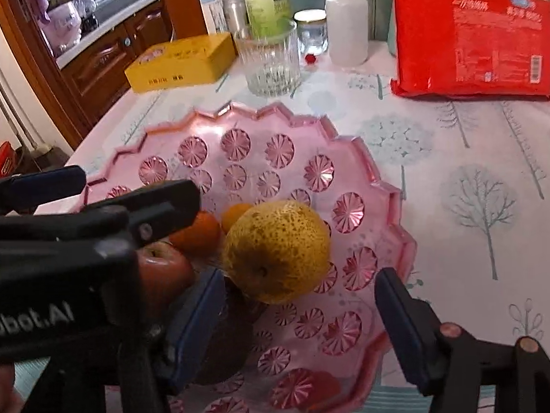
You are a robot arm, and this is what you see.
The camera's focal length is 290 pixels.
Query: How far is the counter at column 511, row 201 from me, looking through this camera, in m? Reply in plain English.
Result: The estimated depth of the counter at column 511, row 201 from the camera is 0.240 m.
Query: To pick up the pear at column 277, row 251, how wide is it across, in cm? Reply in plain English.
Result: To grasp the pear at column 277, row 251, the gripper must open about 6.9 cm.
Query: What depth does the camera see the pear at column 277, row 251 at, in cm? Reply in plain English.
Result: Along the camera's viewing axis, the pear at column 277, row 251 is 16.4 cm out.
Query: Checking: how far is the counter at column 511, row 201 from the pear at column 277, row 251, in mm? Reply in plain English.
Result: The counter at column 511, row 201 and the pear at column 277, row 251 sit about 244 mm from each other.
